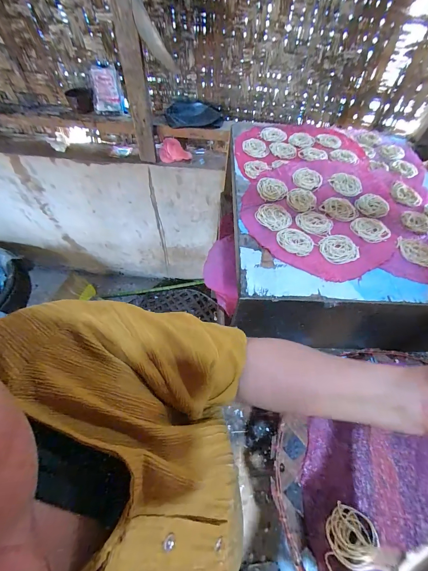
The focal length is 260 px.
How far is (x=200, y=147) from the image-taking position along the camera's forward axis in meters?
1.083

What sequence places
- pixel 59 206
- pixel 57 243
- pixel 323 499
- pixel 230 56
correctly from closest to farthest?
pixel 323 499
pixel 230 56
pixel 59 206
pixel 57 243

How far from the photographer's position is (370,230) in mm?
560

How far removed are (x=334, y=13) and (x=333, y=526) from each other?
3.900 feet

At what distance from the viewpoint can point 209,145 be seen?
1.076 metres

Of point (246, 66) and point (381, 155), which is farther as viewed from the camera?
point (246, 66)

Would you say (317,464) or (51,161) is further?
(51,161)

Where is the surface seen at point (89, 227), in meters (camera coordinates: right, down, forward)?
(-0.612, -0.284, 1.302)

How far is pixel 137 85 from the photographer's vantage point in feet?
2.671

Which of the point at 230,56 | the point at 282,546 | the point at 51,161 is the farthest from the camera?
the point at 51,161

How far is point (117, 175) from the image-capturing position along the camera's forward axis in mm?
1038

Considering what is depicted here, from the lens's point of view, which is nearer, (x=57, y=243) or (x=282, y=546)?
(x=282, y=546)

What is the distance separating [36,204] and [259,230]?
1.123 metres

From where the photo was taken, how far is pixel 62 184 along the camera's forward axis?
1091mm

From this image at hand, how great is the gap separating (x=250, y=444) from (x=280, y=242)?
0.422m

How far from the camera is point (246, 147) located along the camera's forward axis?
0.709 metres

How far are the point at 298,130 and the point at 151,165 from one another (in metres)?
0.542

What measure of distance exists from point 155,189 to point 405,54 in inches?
36.99

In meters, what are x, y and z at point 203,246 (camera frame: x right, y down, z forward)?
(-0.056, -0.202, 1.377)

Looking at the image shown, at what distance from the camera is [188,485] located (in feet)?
0.696

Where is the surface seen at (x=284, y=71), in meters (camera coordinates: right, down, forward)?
(0.238, -0.726, 0.898)

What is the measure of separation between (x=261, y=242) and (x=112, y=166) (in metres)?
0.785

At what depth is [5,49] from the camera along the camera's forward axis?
838mm
